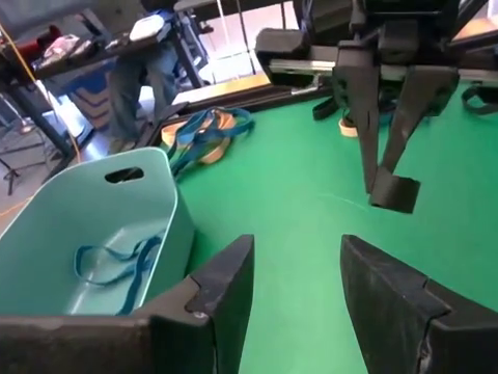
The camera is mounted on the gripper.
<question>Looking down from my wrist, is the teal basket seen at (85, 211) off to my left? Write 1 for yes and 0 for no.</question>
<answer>1</answer>
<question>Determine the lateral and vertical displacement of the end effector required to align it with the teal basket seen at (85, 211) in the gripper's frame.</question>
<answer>0.266 metres to the left; 0.130 metres down</answer>
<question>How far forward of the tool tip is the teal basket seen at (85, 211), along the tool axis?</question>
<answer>0.327 metres</answer>
